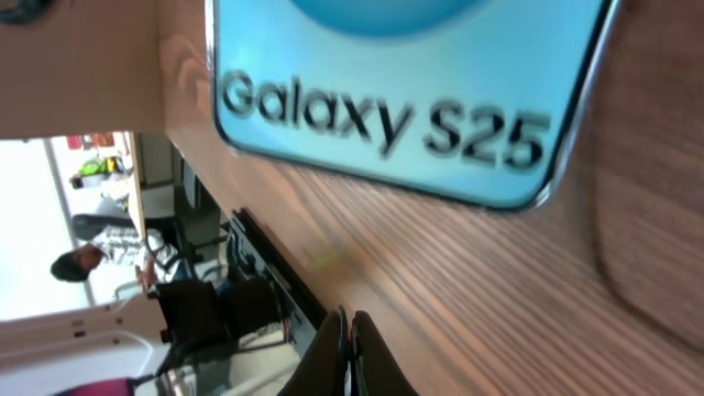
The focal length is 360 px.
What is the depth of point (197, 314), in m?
0.363
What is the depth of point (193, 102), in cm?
60.7
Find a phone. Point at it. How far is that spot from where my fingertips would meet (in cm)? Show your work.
Where the fingertips would meet: pixel (347, 328), depth ≈ 9.5 cm
Phone: pixel (416, 95), depth ≈ 6.1 cm
Ahead = object depth − fingertip depth = 6.1 − 9.5 = -3.4 cm
Right of the fingertips ≈ 1.2 cm
Down from the fingertips ≈ -5.2 cm
Distance = √(ahead² + right² + down²) = √((-3.4)² + 1.2² + (-5.2)²) = 6.3 cm
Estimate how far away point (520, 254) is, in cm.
21.3
